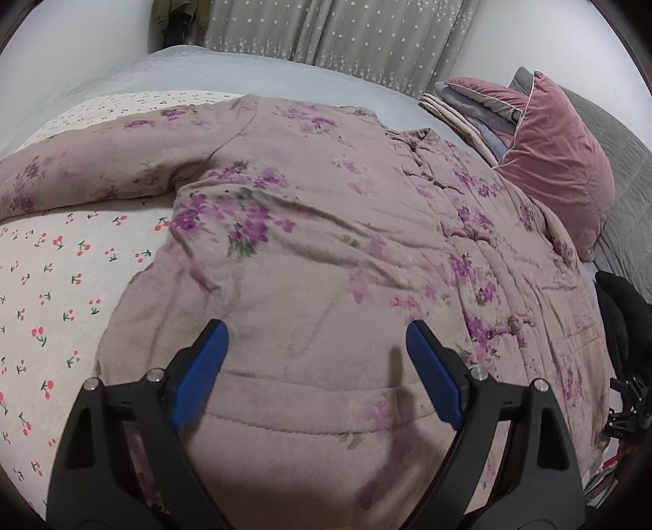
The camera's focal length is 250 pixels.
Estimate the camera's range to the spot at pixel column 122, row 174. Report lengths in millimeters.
around 154 millimeters

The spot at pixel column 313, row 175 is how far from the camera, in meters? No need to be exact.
around 0.19 meters

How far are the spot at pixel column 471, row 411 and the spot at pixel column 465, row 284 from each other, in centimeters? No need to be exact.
around 15 centimeters

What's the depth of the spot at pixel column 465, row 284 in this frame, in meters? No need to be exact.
around 0.18 meters

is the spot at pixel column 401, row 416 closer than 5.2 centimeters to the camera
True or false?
false

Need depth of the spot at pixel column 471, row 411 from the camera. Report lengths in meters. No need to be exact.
around 0.05 meters

